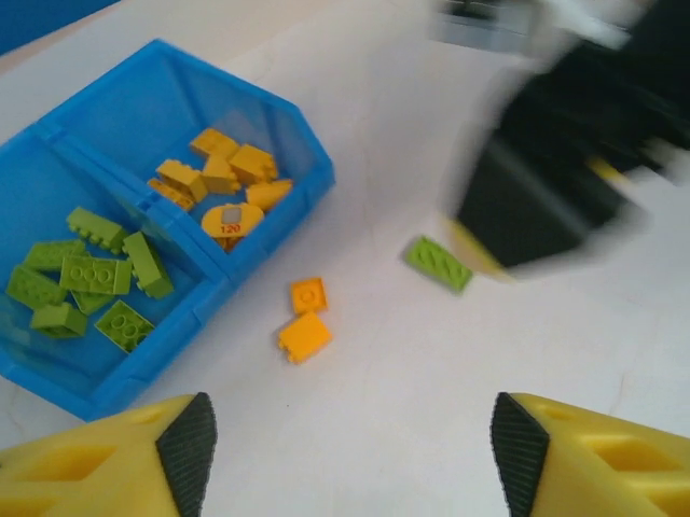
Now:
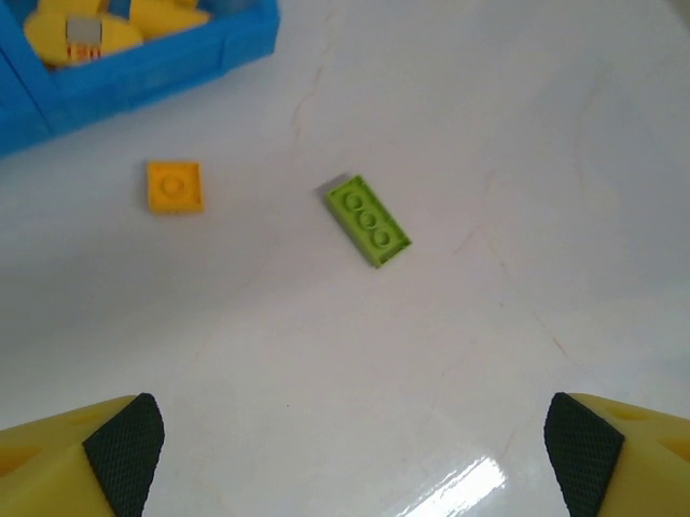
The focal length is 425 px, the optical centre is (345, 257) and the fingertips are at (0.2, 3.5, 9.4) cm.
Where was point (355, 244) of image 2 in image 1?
[438, 283]
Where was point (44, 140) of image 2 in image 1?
[230, 294]
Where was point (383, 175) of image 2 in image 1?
[438, 228]
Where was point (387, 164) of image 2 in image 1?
[439, 219]
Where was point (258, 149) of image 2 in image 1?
[349, 249]
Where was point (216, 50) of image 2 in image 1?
[303, 199]
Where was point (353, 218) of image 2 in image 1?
[430, 266]
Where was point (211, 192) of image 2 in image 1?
[331, 291]
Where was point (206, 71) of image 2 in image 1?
[301, 214]
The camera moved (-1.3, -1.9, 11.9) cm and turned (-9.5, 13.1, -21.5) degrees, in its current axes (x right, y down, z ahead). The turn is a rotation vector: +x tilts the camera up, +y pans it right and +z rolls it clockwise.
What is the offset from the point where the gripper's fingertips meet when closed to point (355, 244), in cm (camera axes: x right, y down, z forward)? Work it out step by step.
Same point in image 1: (438, 283)
Lens distortion: small, but the point shifts too little to triangulate reliably
Depth ~ 30.2 cm
Right of the camera = (x - centre x) * depth / focal length = (355 - 345) * 30.2 / 425 = 0.7 cm
Down from the camera = (y - centre y) * depth / focal length = (244 - 257) * 30.2 / 425 = -0.9 cm
Offset = (right, down, depth) - fingertips = (0.7, -0.9, 30.2) - (0.2, 3.5, 9.4) = (0.5, -4.4, 20.8) cm
If I closed now, would that point be between the fingertips? no
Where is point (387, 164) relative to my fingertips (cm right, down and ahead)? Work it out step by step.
Same point in image 1: (439, 219)
Lens distortion: small
Without the rotation = (439, 219) rotated by (9.5, -13.1, 21.5) degrees = (364, 169)
Disparity in x = 364 - 387 = -23 px
Pixels from centre = 364 - 345 = 19 px
Depth = (focal length * move right - pixels from centre * move ahead) / disparity = (425 * (-1.3) - 19 * 11.9) / (-23) = (-552.5 - 226.1) / (-23) = -778.6 / (-23) = 33.9 cm
Right of the camera = (x - centre x) * depth / focal length = (387 - 345) * 33.9 / 425 = 3.4 cm
Down from the camera = (y - centre y) * depth / focal length = (164 - 257) * 33.9 / 425 = -7.4 cm
Offset = (right, down, depth) - fingertips = (3.4, -7.4, 33.9) - (0.2, 3.5, 9.4) = (3.2, -10.9, 24.5) cm
If I closed now, would that point be between the fingertips? no
